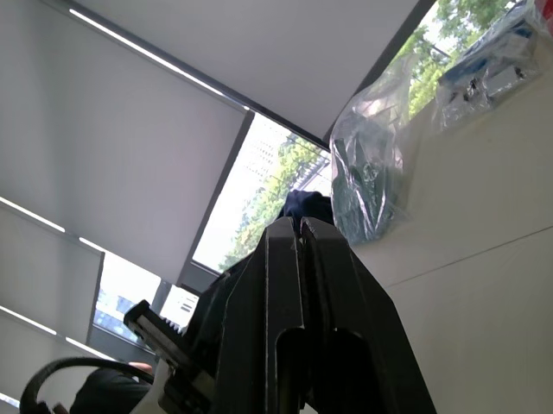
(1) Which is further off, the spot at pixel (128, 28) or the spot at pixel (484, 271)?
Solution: the spot at pixel (128, 28)
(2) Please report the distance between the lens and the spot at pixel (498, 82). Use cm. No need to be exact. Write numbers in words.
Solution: thirty-eight centimetres
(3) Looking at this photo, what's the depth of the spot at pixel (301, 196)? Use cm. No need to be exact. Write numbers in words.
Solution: one hundred centimetres
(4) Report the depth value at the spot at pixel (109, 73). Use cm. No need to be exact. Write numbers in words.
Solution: one hundred three centimetres
